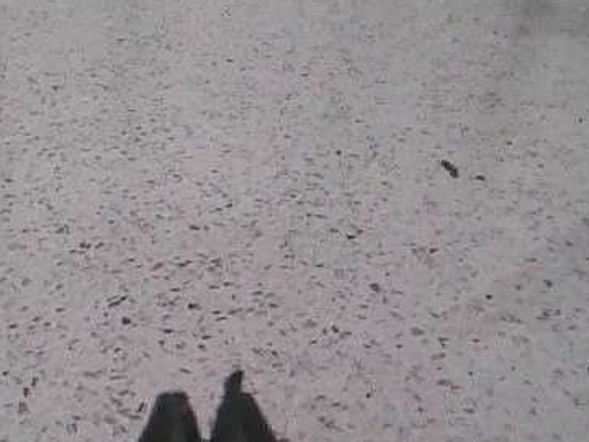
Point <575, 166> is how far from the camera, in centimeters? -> Approx. 28.2cm
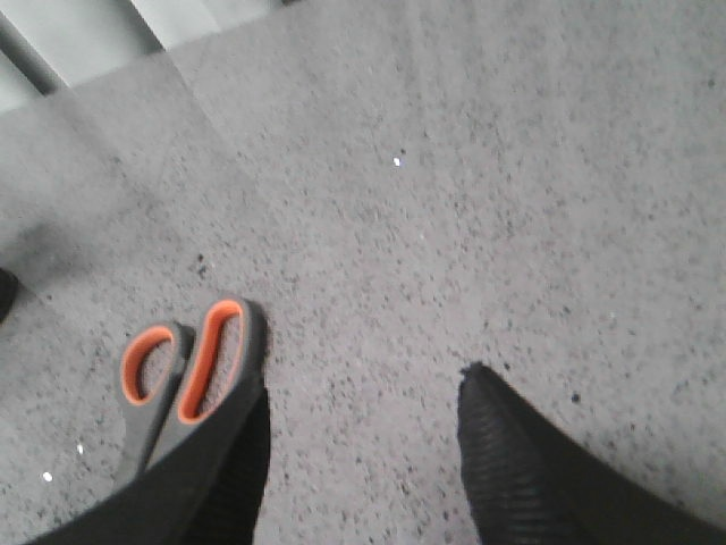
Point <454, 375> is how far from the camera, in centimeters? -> Approx. 22.3cm
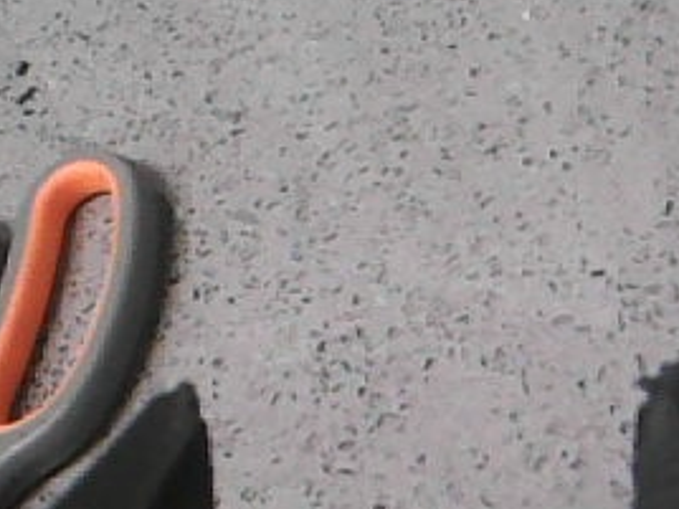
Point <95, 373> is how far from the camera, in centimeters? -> Approx. 24.9cm
